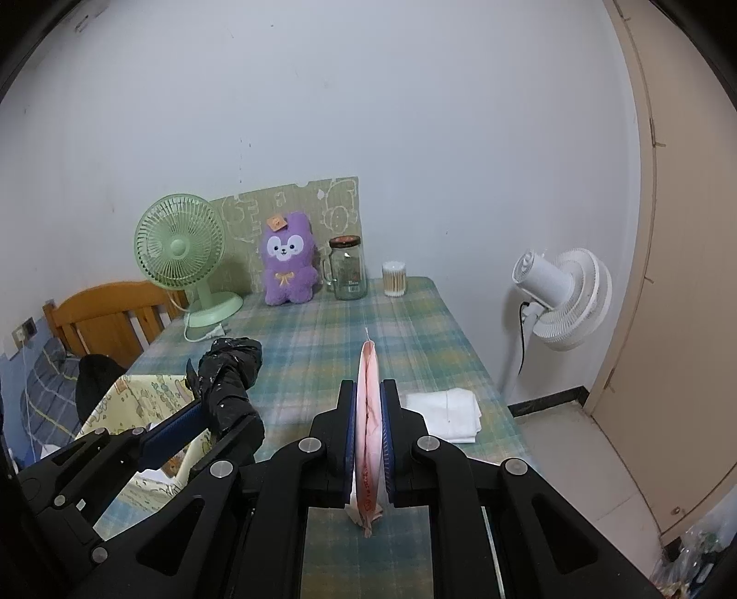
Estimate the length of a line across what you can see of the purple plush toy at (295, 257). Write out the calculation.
Real span ≈ 12.4 cm
Edge pixels: (263, 261), (313, 255)
Apparent span = sqrt((313 - 263)^2 + (261 - 255)^2) = 50 px
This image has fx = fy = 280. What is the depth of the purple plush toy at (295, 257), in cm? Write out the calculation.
Distance = focal length * real span / apparent span = 280 * 12.4 / 50 = 69.4 cm
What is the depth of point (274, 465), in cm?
7.0
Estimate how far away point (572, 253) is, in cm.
62.8
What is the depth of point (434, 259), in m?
0.765
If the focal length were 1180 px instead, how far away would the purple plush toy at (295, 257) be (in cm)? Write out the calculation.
Distance = focal length * real span / apparent span = 1180 * 12.4 / 50 = 292.6 cm
